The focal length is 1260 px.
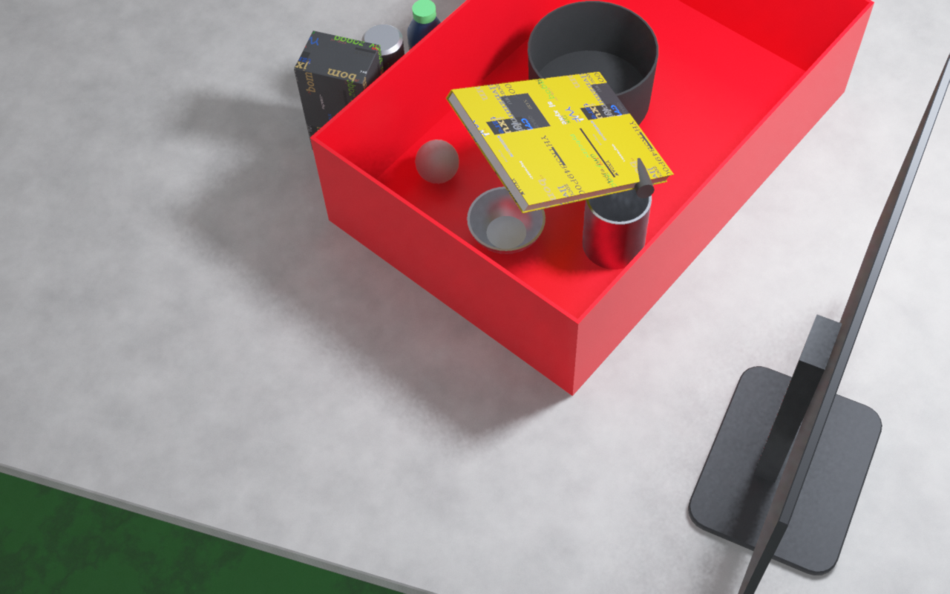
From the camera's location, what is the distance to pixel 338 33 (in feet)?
5.894

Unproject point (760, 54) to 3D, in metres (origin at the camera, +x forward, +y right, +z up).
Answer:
(1.748, 0.397, 0.337)

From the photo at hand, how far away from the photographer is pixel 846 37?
1.555m

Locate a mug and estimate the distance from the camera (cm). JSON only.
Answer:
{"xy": [614, 236], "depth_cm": 150.9}

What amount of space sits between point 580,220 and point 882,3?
58.0 cm

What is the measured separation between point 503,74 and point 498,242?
11.12 inches

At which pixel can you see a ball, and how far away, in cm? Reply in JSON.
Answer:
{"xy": [437, 161], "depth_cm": 160.4}

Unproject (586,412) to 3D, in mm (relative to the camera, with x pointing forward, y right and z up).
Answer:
(1473, 131, -135)

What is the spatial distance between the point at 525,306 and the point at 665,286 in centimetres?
22.7

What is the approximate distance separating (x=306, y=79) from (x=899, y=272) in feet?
2.540

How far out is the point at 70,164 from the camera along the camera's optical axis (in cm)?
168.7

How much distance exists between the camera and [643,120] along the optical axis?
169.3cm

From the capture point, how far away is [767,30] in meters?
1.726

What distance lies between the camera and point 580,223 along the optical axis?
1609 mm

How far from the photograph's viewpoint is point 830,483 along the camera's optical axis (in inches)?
55.39

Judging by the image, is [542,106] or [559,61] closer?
[542,106]

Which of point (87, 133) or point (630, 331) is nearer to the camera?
point (630, 331)

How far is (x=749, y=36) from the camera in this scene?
175.8 cm

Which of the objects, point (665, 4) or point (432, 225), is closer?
point (432, 225)
